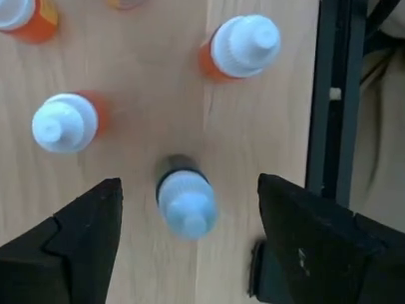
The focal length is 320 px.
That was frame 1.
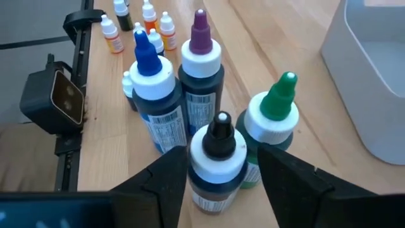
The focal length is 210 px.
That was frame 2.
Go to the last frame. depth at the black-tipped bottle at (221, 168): 9.2 cm
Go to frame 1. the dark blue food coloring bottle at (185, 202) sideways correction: left 0.2 cm
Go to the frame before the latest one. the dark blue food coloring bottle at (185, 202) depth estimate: 9.3 cm
